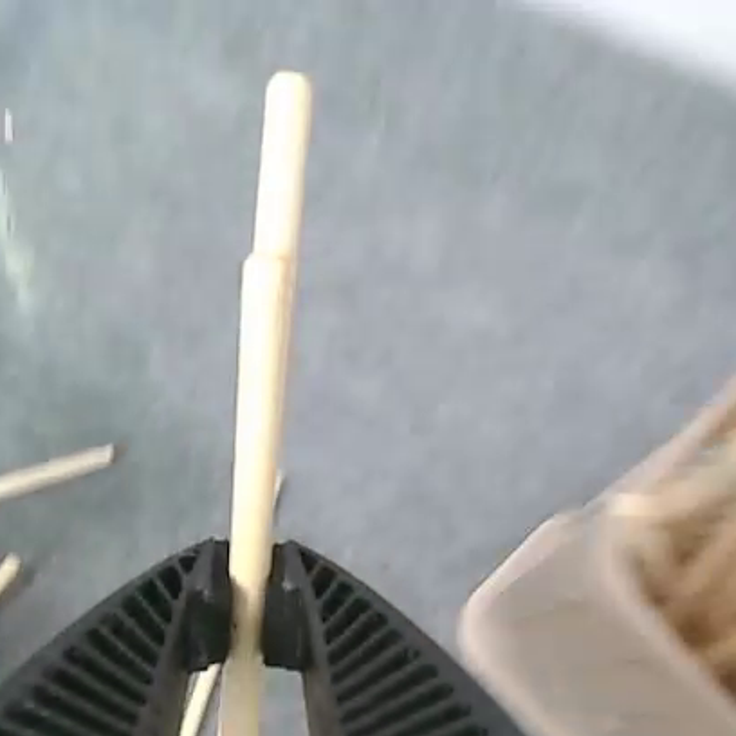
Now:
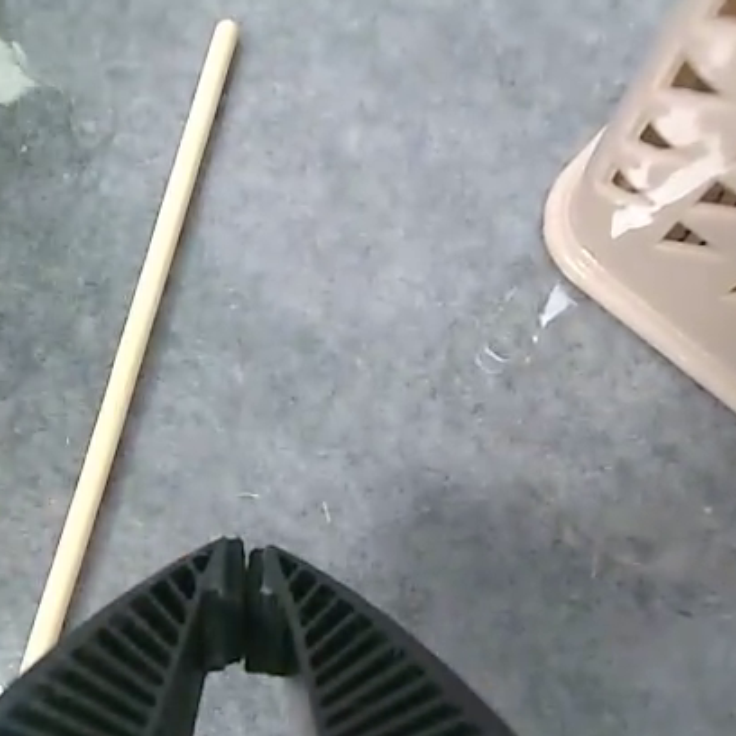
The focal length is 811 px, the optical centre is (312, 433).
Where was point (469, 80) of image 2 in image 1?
[426, 519]
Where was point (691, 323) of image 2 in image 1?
[549, 706]
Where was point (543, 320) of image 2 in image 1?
hidden
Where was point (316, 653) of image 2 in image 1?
on the gripper
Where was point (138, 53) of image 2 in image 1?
[221, 483]
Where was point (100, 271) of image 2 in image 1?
hidden
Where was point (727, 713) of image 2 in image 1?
out of view
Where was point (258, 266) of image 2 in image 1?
hidden
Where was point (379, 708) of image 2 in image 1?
on the gripper
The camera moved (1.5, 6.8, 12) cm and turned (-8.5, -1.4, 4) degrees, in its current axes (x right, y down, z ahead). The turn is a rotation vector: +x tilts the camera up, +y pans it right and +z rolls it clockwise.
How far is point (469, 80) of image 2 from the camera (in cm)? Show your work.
Match in image 1: (426, 519)
Lens distortion: small
Without the rotation = (426, 519) rotated by (8.5, 1.4, -4) degrees = (447, 390)
Disparity in y = 390 - 80 = 310 px
Pixels from centre = 390 - 433 = -43 px
Depth = (focal length * move down - pixels from centre * move ahead) / disparity = (811 * 6.8 - (-43) * 12) / 310 = (5514.8 - (-516)) / 310 = 6030.8 / 310 = 19.5 cm
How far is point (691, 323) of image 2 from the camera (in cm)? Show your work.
Match in image 1: (549, 706)
Lens distortion: small
Without the rotation = (549, 706) rotated by (8.5, 1.4, -4) degrees = (576, 562)
Disparity in y = 562 - 323 = 239 px
Pixels from centre = 562 - 433 = 129 px
Depth = (focal length * move down - pixels from centre * move ahead) / disparity = (811 * 6.8 - 129 * 12) / 239 = (5514.8 - 1548) / 239 = 3966.8 / 239 = 16.6 cm
